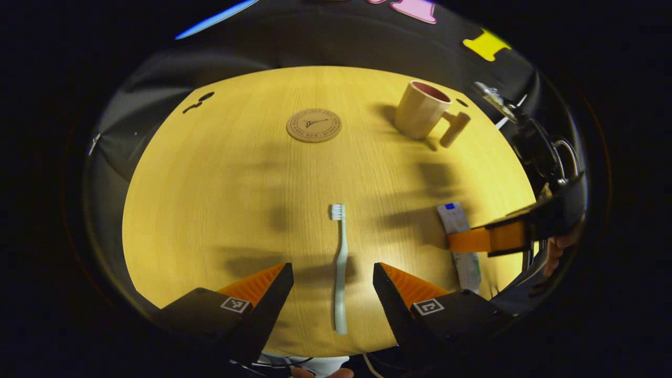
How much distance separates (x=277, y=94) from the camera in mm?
298

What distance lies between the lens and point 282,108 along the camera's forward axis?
273mm

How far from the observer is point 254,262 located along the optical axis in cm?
15.5

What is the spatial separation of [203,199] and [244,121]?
177mm

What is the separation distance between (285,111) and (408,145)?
0.759ft

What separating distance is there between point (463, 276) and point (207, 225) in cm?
33.9

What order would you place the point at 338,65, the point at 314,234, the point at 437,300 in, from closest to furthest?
the point at 437,300 < the point at 314,234 < the point at 338,65

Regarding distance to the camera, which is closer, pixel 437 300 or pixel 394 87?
pixel 437 300

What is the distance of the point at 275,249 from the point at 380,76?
574 millimetres

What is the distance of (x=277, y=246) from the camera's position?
16.8 centimetres

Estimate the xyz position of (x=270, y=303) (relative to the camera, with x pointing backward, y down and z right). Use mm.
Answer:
(-80, 81, -42)

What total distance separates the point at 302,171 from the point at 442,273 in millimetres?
242

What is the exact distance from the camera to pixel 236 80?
0.337 metres

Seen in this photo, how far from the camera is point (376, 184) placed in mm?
214

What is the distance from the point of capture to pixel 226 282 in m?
0.138

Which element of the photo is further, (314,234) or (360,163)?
(360,163)

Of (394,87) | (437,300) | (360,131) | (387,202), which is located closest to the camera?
(437,300)

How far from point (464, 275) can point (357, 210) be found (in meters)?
0.179

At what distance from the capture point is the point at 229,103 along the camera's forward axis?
0.910ft

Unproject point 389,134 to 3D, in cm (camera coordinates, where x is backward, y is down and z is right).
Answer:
(-26.3, -11.5, 9.2)

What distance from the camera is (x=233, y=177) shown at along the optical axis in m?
0.199

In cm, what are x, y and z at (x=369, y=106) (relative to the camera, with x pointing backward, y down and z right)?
(-29.9, -20.3, 6.8)

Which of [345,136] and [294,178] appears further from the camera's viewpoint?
[345,136]
